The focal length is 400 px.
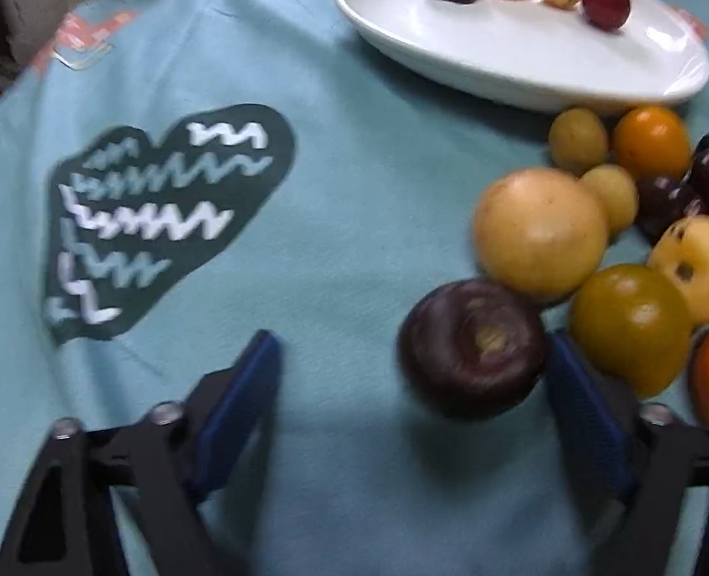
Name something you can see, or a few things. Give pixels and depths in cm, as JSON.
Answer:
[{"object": "dark fruit", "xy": [471, 356], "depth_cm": 9.9}]

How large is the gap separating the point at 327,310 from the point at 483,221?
5.7cm

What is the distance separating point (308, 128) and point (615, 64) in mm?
195

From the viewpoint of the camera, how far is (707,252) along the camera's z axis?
88 mm

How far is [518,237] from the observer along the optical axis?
0.11 m

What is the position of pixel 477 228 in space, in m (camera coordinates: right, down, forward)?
(0.038, -0.018, 0.119)

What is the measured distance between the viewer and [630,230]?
12.7 centimetres

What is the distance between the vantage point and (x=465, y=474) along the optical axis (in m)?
0.10

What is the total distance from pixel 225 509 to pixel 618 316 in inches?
4.81

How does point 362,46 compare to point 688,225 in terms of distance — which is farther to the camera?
point 362,46

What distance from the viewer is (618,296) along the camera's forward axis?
0.09 m

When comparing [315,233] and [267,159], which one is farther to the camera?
[267,159]

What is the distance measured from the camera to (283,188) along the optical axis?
155 mm

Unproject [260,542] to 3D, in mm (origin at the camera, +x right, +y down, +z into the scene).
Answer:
(-29, 74, 95)

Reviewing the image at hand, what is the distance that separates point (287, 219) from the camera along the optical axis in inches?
5.81

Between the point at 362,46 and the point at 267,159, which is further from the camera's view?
the point at 362,46

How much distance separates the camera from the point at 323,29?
0.722 ft
